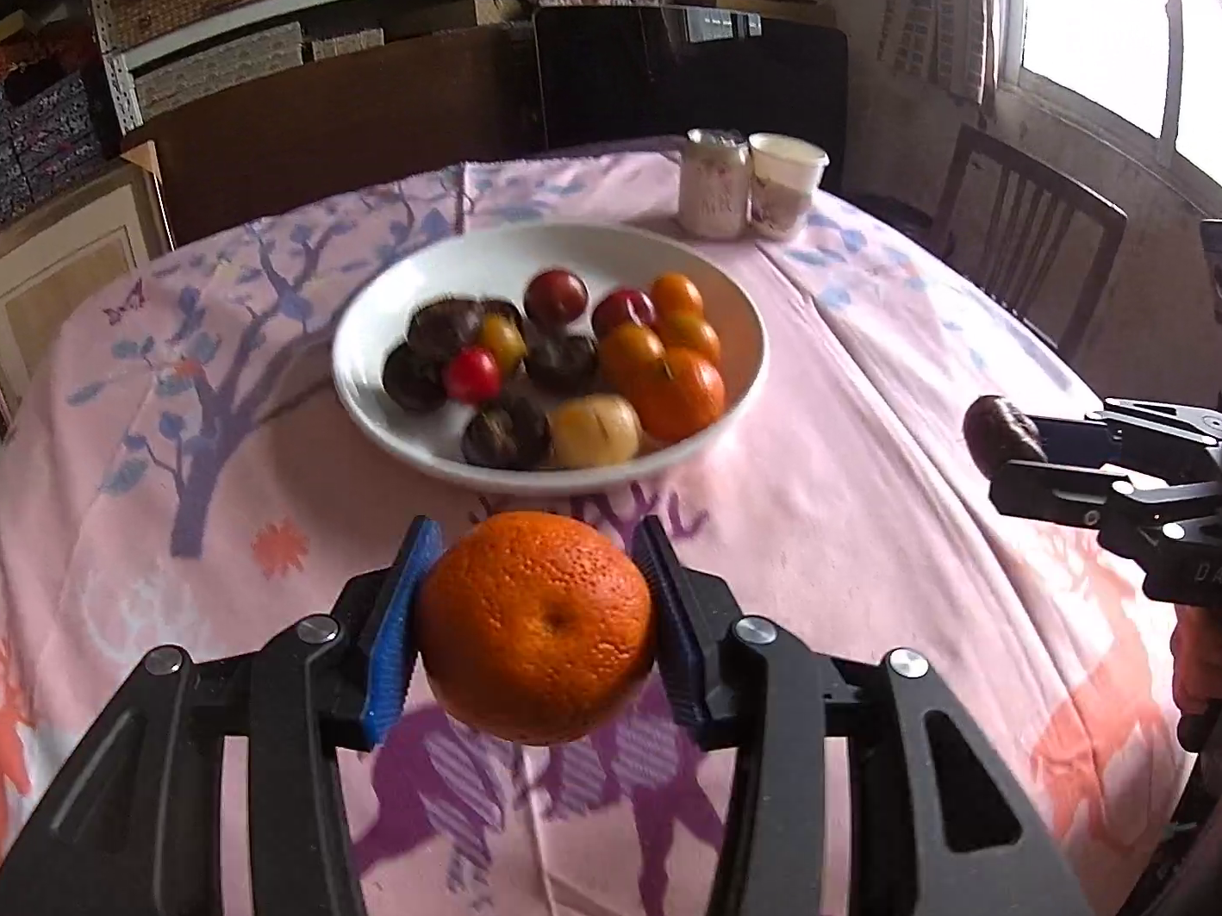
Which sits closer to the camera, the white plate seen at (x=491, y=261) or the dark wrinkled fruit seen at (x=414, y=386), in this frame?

the dark wrinkled fruit

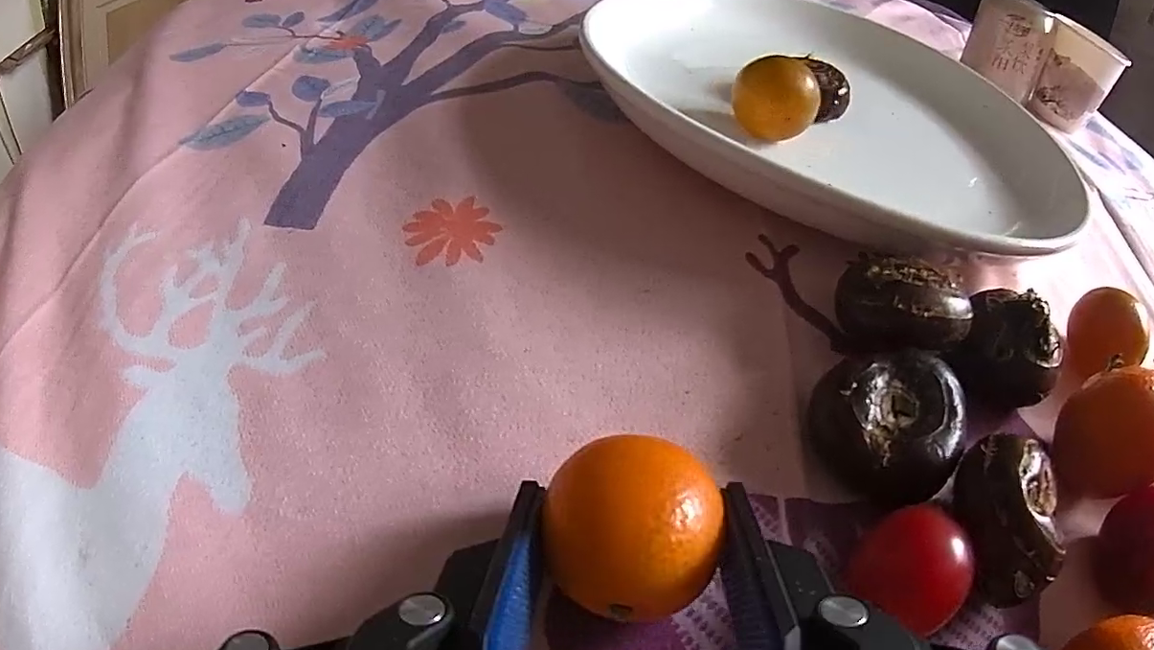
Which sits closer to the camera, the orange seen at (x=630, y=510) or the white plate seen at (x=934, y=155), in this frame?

the orange

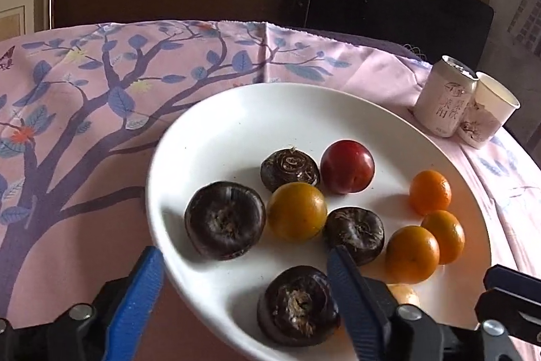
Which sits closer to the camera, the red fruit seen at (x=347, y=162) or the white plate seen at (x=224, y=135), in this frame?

the red fruit

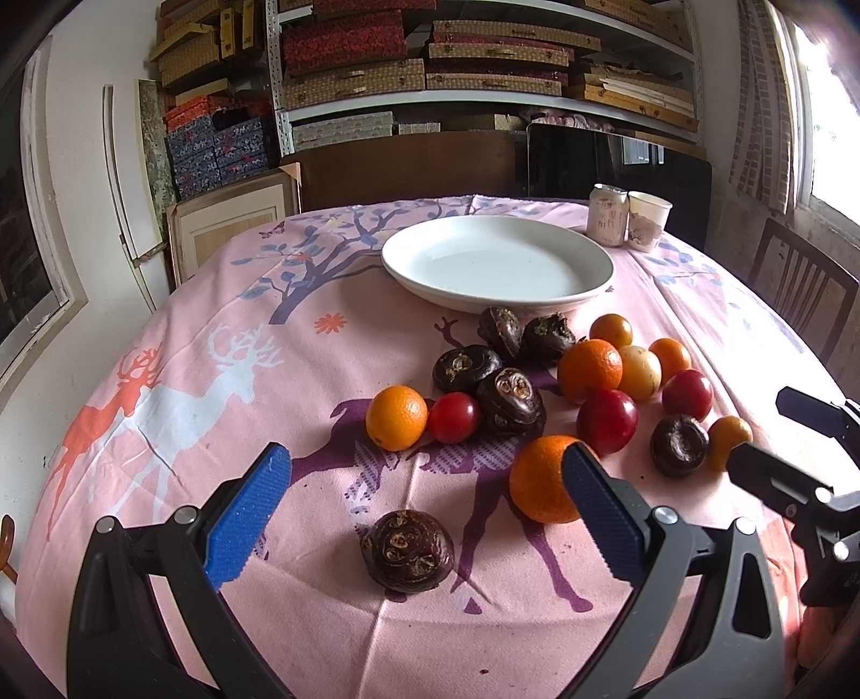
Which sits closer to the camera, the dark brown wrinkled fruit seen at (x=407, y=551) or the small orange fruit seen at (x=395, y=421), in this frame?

the dark brown wrinkled fruit

